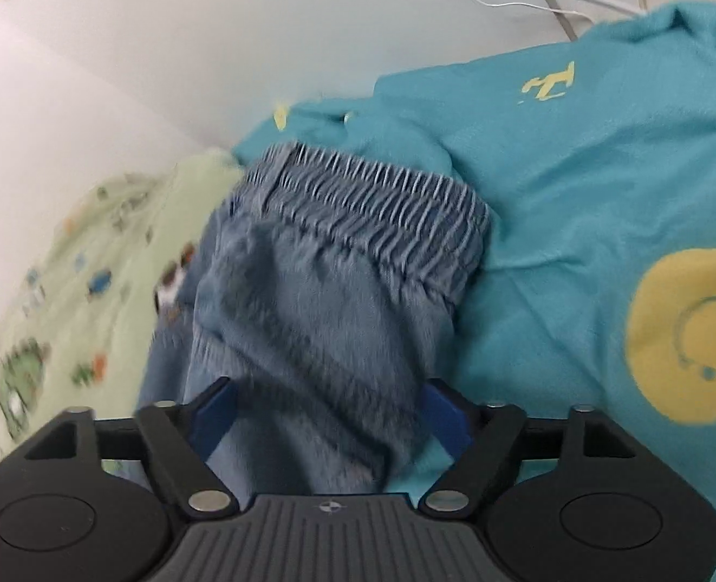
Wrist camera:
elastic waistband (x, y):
(375, 204)
